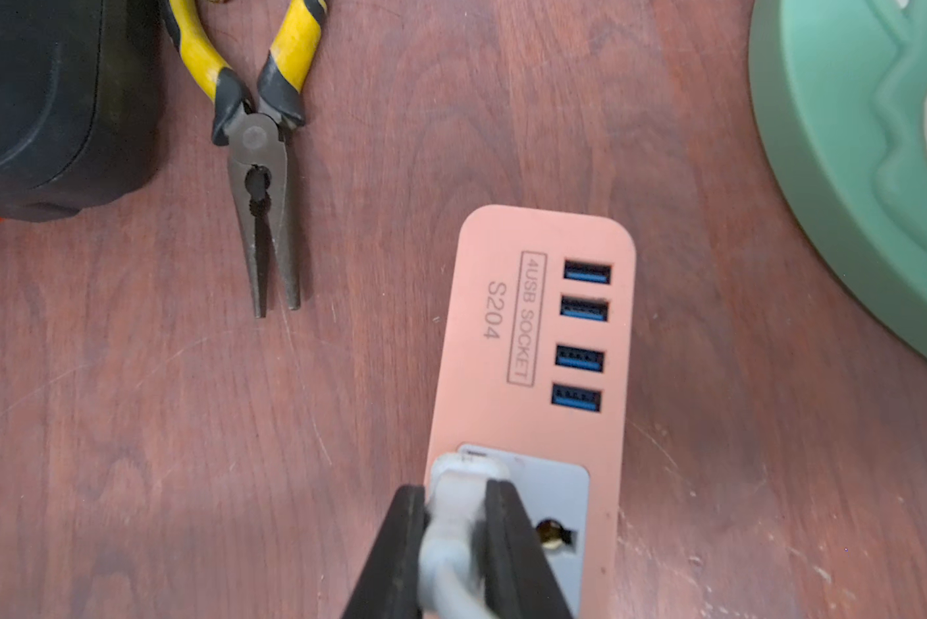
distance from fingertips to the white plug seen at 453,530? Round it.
The distance separating the white plug seen at 453,530 from the fingertips is 2 centimetres.
